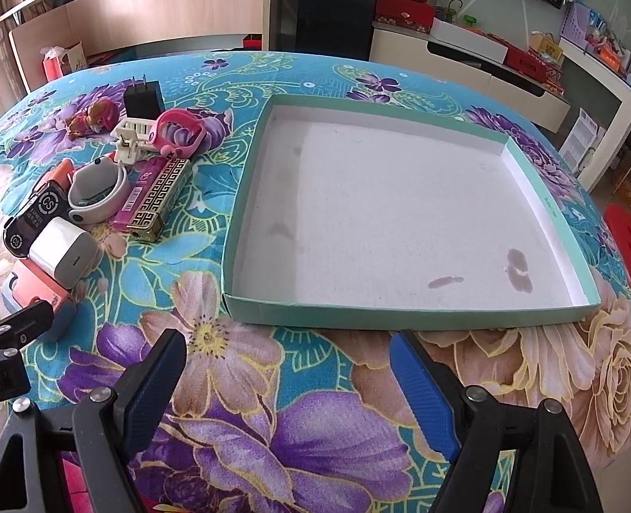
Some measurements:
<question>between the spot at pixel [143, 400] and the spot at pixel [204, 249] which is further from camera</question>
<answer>The spot at pixel [204, 249]</answer>
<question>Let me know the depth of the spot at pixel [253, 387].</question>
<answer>~5.8 inches</answer>
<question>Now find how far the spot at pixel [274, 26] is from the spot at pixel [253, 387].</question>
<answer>~50.6 inches</answer>
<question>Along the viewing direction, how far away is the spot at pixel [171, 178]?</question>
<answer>~8.3 inches</answer>
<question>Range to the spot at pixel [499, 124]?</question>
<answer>~14.7 inches</answer>
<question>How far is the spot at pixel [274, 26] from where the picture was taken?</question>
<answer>~37.3 inches</answer>
